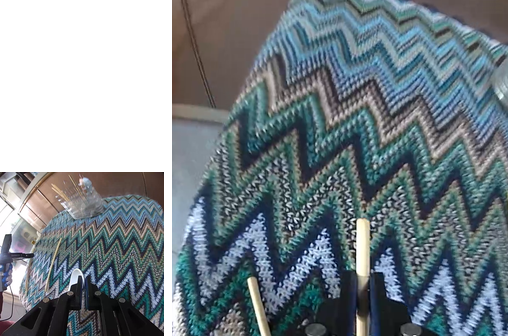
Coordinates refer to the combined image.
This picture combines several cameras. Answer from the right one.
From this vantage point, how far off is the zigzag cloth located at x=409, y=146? 192 millimeters
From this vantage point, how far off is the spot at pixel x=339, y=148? 182 millimeters
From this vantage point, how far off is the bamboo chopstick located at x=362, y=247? 121 millimeters
